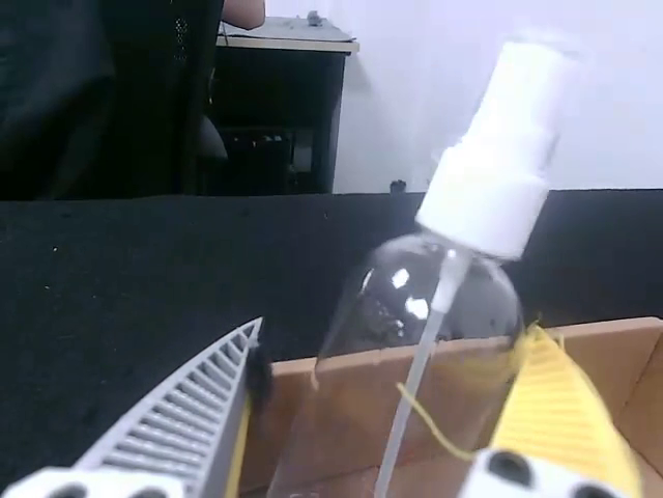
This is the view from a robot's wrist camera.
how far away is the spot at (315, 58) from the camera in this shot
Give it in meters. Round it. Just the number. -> 1.6
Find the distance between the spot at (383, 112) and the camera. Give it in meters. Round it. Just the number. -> 1.6
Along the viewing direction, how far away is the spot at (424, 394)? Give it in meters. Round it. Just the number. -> 0.1
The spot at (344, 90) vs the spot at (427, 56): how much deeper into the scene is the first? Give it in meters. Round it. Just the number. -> 0.5
